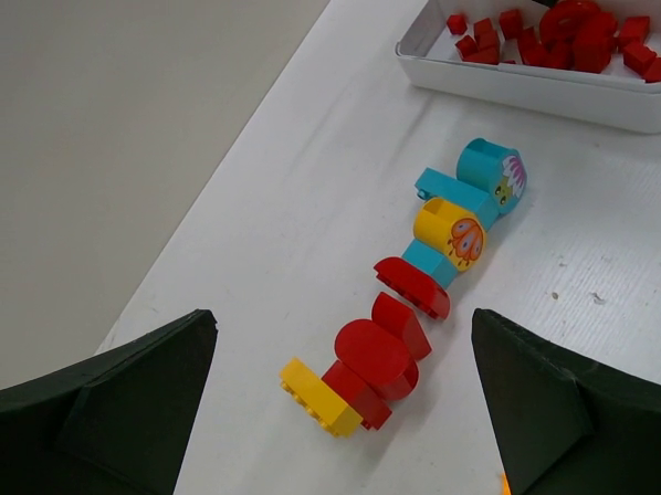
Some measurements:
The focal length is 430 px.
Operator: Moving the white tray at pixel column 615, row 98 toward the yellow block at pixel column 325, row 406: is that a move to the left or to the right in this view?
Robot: Left
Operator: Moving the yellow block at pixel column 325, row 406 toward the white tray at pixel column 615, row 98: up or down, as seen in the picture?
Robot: Up
